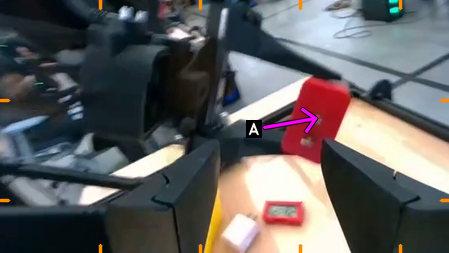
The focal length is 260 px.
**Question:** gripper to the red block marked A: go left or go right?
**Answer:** Right

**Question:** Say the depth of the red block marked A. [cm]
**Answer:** 14.9cm

